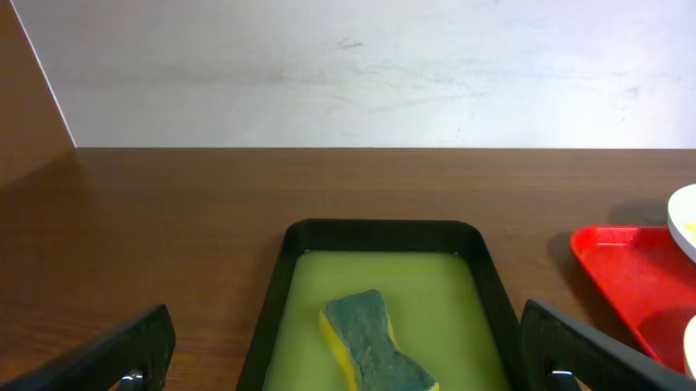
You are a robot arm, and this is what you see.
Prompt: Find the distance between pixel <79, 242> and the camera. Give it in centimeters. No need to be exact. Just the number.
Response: 41

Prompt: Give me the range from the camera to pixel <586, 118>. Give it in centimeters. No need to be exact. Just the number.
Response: 57

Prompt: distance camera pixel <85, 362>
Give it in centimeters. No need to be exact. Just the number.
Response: 6

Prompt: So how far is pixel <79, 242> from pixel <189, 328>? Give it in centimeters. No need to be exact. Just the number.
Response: 21

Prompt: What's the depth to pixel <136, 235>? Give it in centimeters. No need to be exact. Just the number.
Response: 42

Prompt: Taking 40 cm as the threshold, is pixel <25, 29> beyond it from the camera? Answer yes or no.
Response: Yes.

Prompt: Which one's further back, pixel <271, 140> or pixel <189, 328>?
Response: pixel <271, 140>

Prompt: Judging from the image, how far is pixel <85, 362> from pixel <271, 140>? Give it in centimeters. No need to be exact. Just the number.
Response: 58

